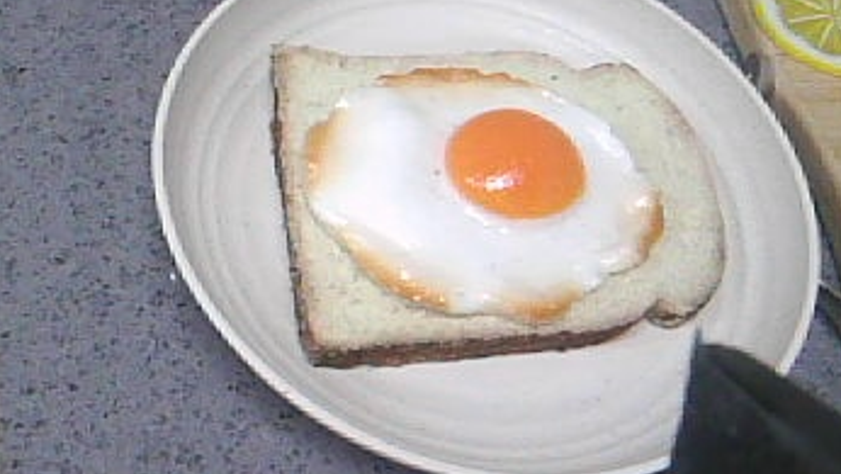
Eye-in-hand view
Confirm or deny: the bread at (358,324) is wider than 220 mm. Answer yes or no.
no
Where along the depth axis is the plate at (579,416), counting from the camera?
33.2 cm from the camera.
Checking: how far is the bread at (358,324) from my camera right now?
Depth: 32.3 cm.
